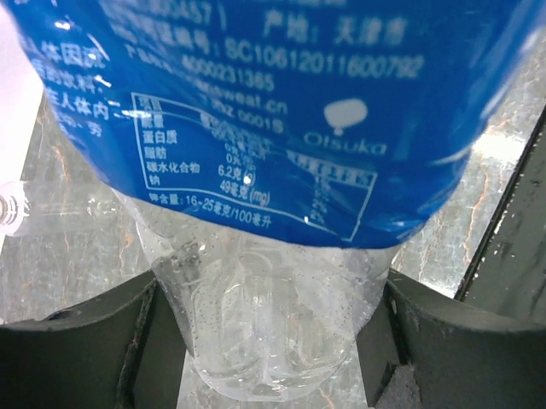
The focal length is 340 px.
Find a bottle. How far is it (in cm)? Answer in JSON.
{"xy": [37, 208], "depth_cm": 41.2}
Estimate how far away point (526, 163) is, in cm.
34.2
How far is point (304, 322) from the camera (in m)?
0.089
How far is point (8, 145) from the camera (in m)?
0.582
